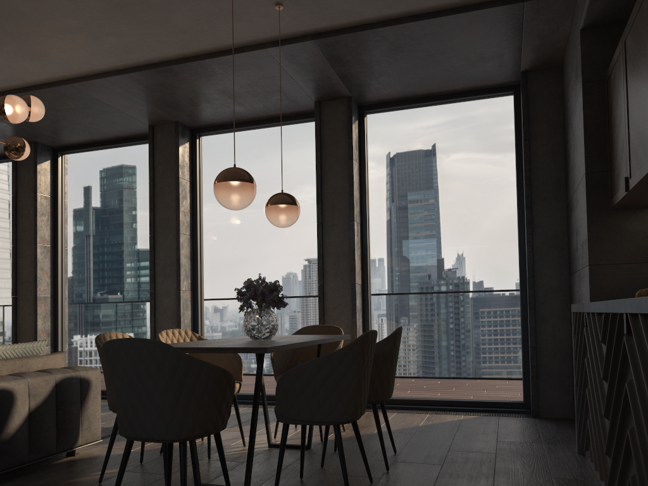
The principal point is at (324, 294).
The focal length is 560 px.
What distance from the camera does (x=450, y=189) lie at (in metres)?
5.34

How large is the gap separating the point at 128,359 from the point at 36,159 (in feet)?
17.2

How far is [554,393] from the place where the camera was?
476cm

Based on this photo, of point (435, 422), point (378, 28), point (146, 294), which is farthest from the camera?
point (146, 294)

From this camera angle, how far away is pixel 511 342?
16.8 feet

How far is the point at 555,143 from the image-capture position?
4810 millimetres

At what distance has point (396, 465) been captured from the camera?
337cm

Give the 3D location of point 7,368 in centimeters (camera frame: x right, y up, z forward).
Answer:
(-196, -46, 347)

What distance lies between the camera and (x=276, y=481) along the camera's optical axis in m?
2.77

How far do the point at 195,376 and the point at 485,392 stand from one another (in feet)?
11.5

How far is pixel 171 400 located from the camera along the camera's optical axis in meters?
2.35

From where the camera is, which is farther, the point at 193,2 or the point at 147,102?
the point at 147,102

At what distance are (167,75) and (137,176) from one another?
1893 mm

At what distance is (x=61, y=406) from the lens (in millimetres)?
3521

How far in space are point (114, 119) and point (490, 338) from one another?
441 cm

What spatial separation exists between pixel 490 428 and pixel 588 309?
1807 mm

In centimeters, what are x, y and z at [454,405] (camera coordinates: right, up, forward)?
(122, -104, 523)

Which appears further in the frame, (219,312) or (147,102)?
(219,312)

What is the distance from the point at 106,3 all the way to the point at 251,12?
976 millimetres

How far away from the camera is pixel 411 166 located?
17.9ft

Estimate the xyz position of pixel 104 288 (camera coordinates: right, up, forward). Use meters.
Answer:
(-2.58, 0.06, 6.56)

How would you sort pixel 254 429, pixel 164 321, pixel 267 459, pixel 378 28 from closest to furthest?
pixel 254 429
pixel 267 459
pixel 378 28
pixel 164 321

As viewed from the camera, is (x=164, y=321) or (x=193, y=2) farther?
(x=164, y=321)
